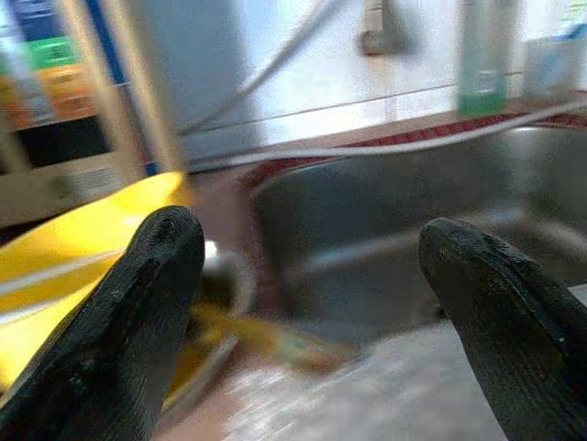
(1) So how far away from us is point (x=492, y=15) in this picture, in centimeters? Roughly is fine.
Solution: 43 centimeters.
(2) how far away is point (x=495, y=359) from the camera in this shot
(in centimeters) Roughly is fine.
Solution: 7 centimeters.
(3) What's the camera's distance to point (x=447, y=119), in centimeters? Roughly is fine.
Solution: 50 centimeters.
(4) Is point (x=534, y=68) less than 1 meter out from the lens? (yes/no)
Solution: Yes.
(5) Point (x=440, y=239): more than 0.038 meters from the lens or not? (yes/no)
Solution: Yes.
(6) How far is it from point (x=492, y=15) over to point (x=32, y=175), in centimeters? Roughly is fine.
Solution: 51 centimeters.
